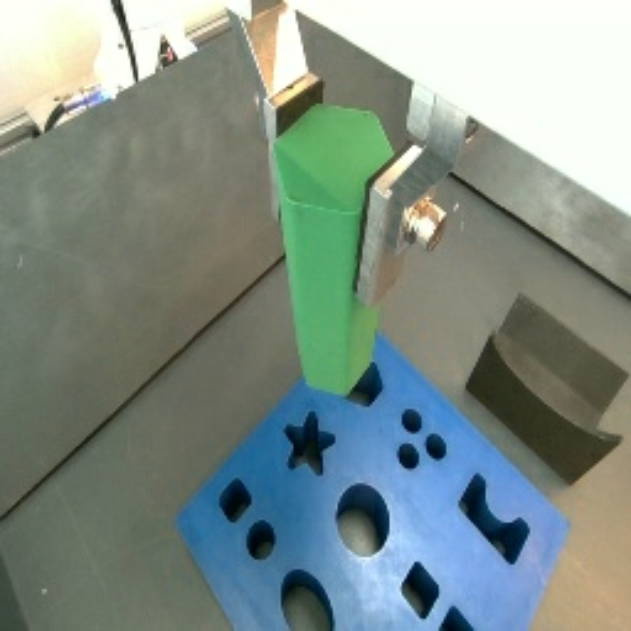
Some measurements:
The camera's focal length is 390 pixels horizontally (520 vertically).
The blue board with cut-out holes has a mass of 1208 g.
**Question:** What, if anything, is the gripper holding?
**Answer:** The gripper is holding a long green block with flat sides.

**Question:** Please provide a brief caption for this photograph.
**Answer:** Robotic shape-sorting scene with a blue board

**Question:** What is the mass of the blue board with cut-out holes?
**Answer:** The mass of the blue board is 1208 g.

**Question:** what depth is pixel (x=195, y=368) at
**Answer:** 44.0 centimetres

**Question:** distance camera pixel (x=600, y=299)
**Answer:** 49.4 centimetres

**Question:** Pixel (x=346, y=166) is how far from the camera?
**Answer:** 12.8 centimetres

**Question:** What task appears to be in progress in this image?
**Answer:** Inserting a shape into a matching hole

